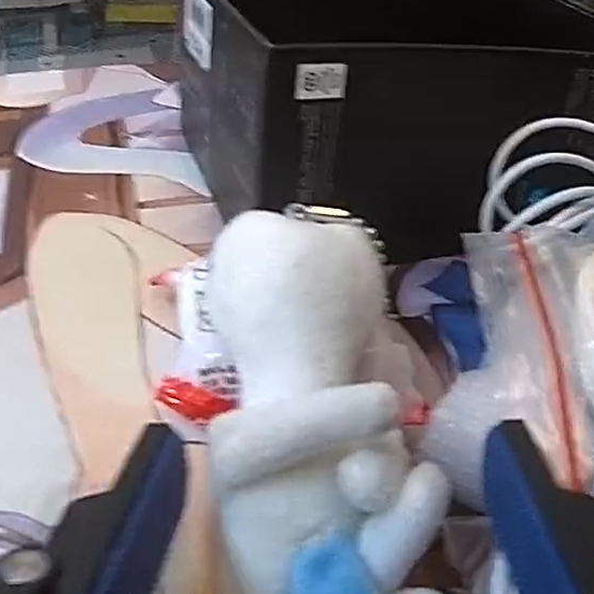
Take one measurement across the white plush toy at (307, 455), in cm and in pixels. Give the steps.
Real span ~ 3.4 cm
Edge pixels: (210, 460), (406, 451)
Span in pixels = sqrt((406 - 210)**2 + (460 - 451)**2) = 196 px
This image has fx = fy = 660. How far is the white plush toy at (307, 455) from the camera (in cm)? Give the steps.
Depth = focal length * real span / span in pixels = 660 * 3.4 / 196 = 11.4 cm
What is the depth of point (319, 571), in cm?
10.0
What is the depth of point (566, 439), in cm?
12.7
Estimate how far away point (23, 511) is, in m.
0.125
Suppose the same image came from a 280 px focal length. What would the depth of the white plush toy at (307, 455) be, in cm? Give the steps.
Depth = focal length * real span / span in pixels = 280 * 3.4 / 196 = 4.9 cm
